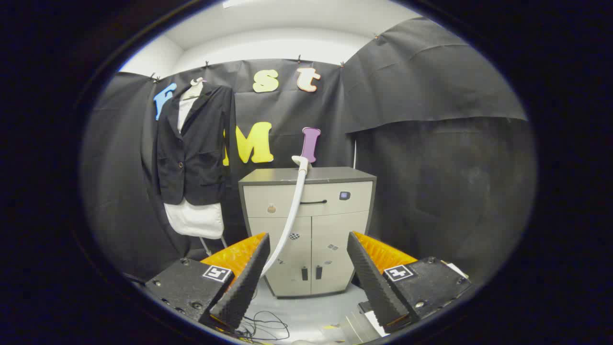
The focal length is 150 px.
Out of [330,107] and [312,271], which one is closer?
[312,271]

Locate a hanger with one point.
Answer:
(196,85)

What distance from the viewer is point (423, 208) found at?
1.758 feet

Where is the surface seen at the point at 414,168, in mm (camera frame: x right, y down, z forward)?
(478, -37, 592)

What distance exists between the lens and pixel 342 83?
0.99 metres

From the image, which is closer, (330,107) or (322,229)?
(322,229)

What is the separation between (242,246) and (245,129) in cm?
102.8

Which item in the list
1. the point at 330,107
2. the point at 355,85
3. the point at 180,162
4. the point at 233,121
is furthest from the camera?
the point at 330,107

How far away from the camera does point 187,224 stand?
502 mm

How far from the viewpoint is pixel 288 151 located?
3.483 feet

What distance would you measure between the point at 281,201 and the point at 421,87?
76.3cm

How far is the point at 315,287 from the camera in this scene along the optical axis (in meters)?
0.66

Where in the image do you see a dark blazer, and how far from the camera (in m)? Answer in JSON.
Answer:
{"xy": [191, 148], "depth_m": 0.503}

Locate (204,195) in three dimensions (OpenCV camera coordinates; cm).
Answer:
(-44.4, 9.5, 52.8)

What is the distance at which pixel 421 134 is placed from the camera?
1.731 feet

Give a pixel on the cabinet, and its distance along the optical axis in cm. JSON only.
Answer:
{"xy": [335, 211], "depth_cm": 57.1}

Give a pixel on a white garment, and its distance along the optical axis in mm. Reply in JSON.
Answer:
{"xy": [194, 219], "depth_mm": 510}

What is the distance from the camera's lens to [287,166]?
108.1 cm

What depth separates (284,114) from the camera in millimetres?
999

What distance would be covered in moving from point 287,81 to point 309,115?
38.2 centimetres

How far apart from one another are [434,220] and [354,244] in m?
0.61
